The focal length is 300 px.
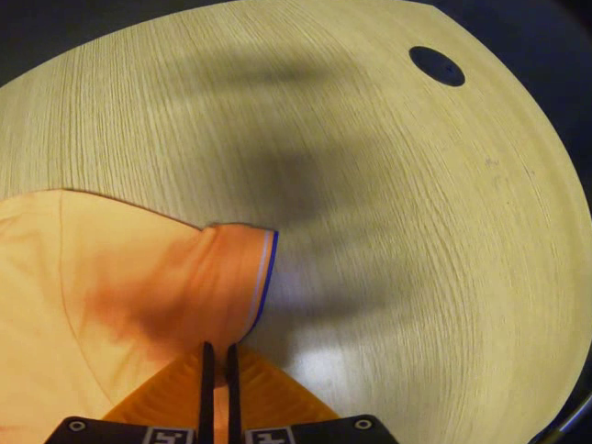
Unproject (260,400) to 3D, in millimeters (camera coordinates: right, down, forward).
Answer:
(-8, 72, 87)

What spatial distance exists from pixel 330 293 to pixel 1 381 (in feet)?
0.790

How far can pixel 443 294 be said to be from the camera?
0.164 meters

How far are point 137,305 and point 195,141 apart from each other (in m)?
0.114

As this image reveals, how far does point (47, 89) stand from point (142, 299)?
8.93 inches

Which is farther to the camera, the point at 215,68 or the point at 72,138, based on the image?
the point at 215,68

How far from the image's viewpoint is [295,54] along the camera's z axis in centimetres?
19.6

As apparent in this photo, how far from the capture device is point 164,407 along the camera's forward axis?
7.5 cm

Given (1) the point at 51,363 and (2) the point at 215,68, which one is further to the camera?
(2) the point at 215,68

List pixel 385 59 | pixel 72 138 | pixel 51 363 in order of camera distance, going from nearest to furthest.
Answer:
pixel 51 363 → pixel 72 138 → pixel 385 59

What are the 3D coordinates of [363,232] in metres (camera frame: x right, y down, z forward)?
(0.039, 0.007, 0.166)

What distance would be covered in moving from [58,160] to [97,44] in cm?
15.0

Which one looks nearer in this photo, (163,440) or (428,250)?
(163,440)

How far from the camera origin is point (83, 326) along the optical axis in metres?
0.123

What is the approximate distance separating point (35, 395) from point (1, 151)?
22.3 centimetres

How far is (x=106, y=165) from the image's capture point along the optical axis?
0.153m

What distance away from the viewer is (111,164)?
0.154 metres

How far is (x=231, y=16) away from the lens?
0.205 metres

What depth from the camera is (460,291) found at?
0.546ft

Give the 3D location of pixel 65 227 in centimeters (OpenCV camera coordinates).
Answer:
(-13.4, 0.3, 13.4)

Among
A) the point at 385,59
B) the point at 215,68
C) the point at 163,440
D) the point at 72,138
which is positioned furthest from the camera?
the point at 385,59

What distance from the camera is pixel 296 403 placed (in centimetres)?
8.7

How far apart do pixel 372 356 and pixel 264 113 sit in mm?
178
